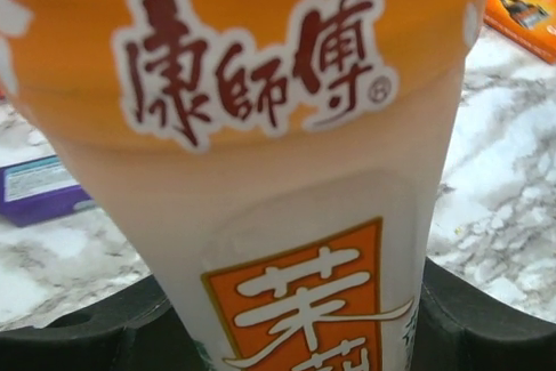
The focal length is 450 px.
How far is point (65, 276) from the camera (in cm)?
41.0
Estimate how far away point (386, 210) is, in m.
0.06
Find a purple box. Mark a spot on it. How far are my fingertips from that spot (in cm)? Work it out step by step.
Where the fingertips would meet: at (311, 237), depth: about 14.9 cm
Purple box: at (32, 192), depth: about 40.8 cm
Ahead = object depth - fingertip depth = 40.8 - 14.9 = 25.9 cm
Right of the fingertips: about -26.8 cm
Down from the fingertips: about -0.8 cm
Straight-line distance = sqrt(ahead^2 + right^2 + down^2) = sqrt(25.9^2 + (-26.8)^2 + (-0.8)^2) = 37.3 cm
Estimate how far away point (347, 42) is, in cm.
4.7
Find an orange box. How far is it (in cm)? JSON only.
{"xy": [531, 15], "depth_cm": 58.8}
